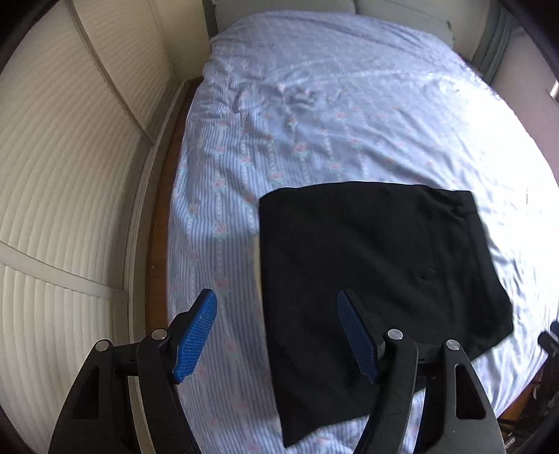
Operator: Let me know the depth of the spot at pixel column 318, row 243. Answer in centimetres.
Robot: 23.9 cm
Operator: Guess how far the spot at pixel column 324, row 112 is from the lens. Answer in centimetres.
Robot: 42.6 cm
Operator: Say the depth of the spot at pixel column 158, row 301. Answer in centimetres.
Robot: 88.0 cm
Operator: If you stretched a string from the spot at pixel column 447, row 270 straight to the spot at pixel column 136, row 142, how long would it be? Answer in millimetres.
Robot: 1312 mm
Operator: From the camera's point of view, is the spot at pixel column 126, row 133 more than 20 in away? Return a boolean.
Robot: true
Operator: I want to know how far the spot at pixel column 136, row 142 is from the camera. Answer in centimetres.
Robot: 88.7 cm
